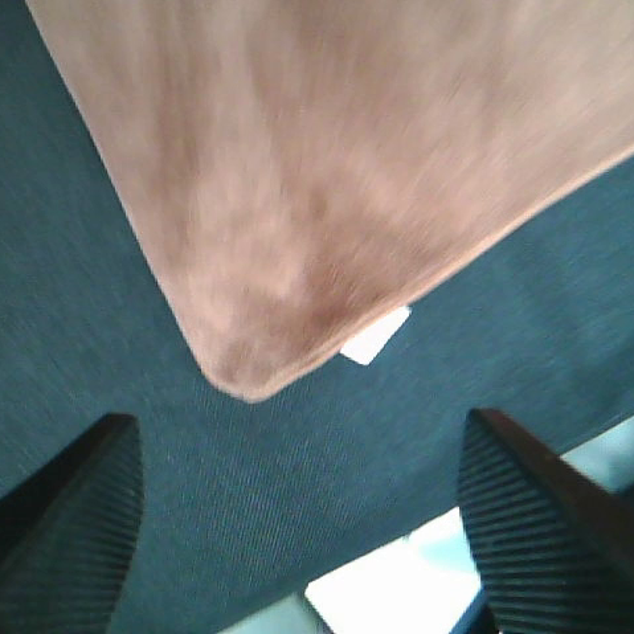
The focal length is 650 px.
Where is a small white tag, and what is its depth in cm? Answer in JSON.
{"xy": [362, 348], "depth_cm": 27.5}
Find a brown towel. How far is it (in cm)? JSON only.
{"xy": [315, 156], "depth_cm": 24.2}
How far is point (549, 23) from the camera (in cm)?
23.4
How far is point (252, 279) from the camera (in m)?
0.256
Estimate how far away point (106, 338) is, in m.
0.264
